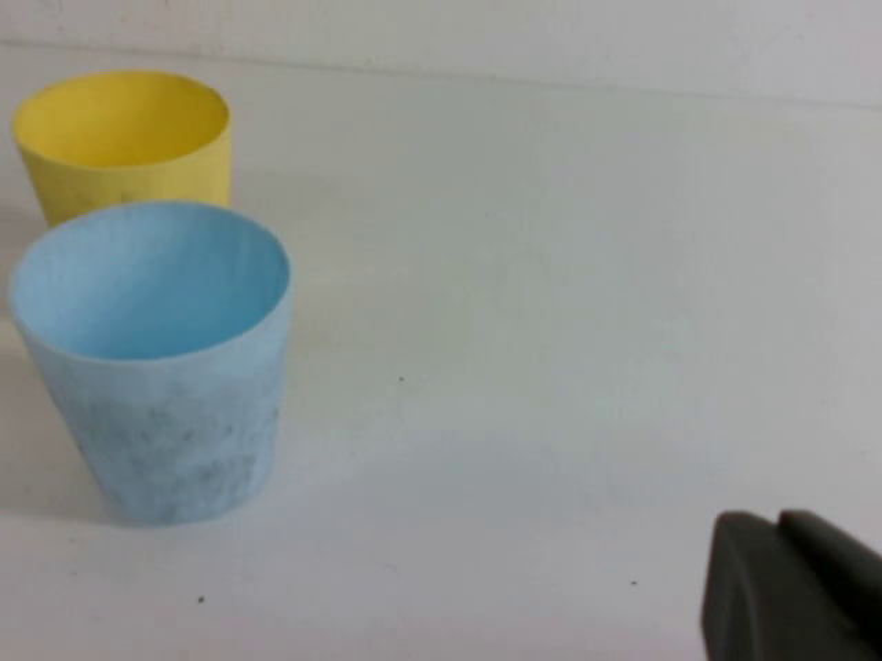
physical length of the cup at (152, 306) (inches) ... 4.1
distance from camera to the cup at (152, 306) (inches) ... 11.0
